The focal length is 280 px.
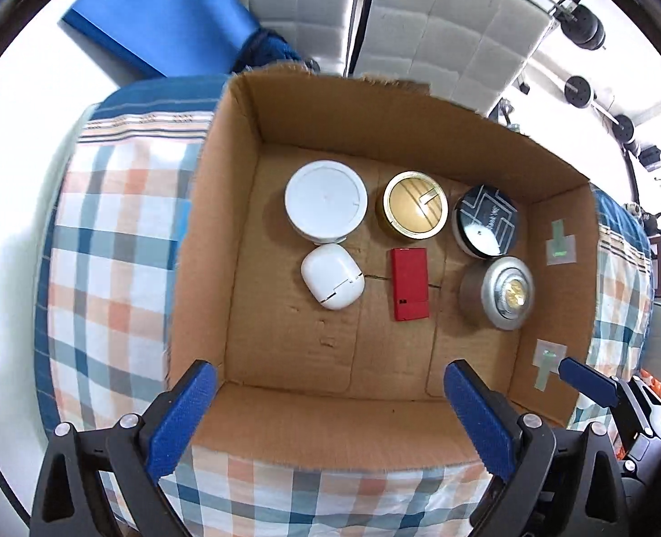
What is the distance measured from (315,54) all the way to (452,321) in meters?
0.708

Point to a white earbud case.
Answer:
(331,275)

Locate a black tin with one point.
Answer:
(485, 225)

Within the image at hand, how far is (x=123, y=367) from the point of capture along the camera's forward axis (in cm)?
21.9

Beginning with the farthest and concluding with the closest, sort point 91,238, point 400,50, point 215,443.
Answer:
point 400,50 > point 91,238 > point 215,443

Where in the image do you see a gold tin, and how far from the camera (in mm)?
[413,203], 230 mm

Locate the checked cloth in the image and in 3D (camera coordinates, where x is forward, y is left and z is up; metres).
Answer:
[113,263], at (0.227, 0.227, 0.009)

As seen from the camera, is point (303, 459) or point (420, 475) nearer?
point (303, 459)

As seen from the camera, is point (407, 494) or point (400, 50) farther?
point (400, 50)

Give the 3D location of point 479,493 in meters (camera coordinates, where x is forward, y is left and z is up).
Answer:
(0.237, -0.201, -0.297)

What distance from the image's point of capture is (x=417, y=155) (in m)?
0.231

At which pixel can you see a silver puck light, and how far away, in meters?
(503, 293), 0.200 meters

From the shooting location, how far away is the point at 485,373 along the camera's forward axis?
0.823 ft

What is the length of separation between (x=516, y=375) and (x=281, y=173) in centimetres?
32.9

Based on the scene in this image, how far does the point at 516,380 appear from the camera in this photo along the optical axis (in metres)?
0.243

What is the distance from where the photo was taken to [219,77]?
25.8 centimetres

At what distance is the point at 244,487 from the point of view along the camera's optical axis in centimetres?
22.3

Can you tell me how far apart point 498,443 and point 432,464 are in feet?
0.359

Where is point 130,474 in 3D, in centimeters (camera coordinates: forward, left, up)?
(4.0, 5.0, -5.0)

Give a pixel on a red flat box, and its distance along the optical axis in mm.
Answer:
[409, 283], 246 mm

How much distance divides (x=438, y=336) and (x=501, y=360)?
9.2 cm

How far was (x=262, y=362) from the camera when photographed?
23.3 centimetres

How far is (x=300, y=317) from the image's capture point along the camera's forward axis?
0.239 m
